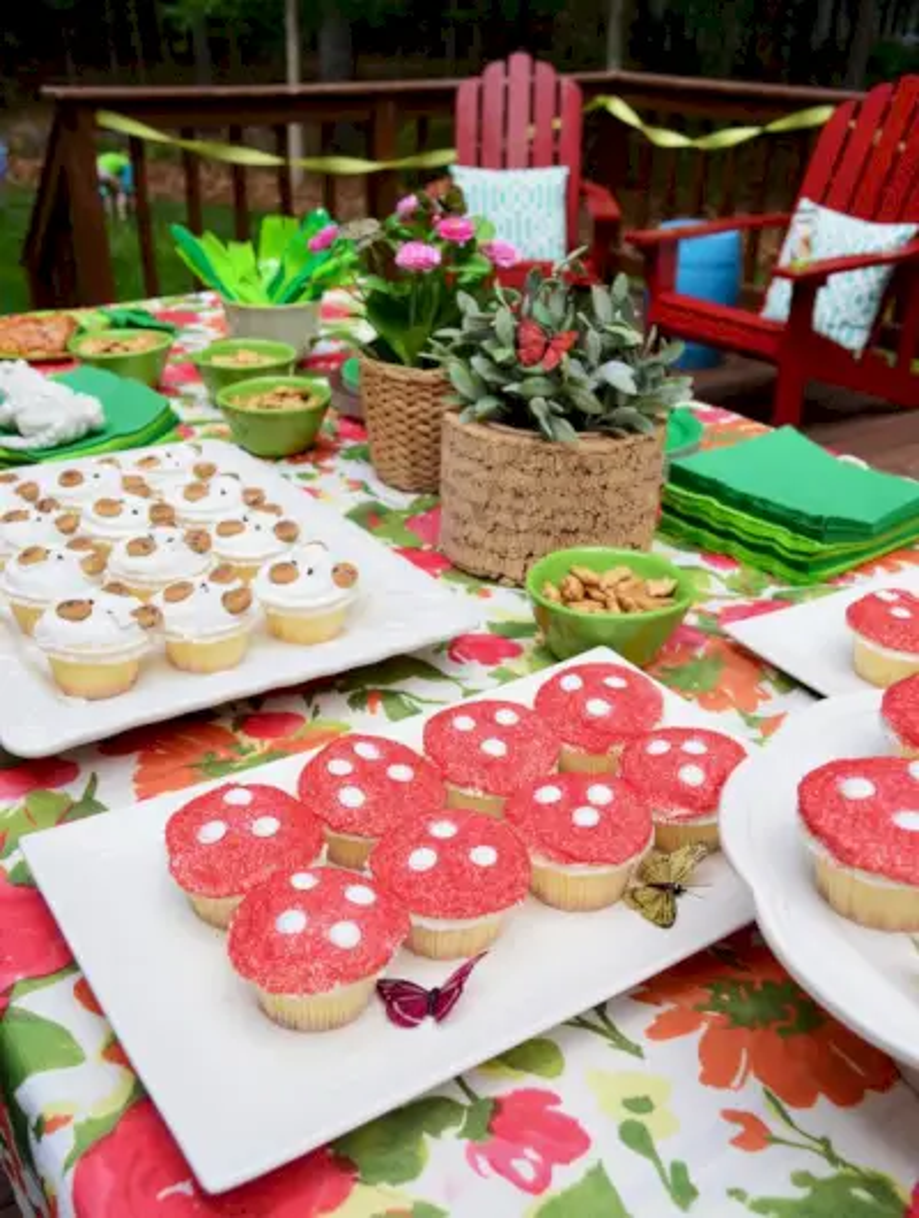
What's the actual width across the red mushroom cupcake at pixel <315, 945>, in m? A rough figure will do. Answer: 0.07 metres
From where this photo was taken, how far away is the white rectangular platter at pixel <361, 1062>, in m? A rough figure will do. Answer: 0.76 metres
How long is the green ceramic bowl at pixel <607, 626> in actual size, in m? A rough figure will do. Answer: 0.09 metres
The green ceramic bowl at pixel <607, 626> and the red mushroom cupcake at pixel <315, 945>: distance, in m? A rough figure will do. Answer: 0.32 metres
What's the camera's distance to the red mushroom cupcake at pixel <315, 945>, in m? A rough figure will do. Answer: 0.77 metres
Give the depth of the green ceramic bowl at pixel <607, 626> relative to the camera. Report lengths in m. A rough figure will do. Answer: 1.02 metres
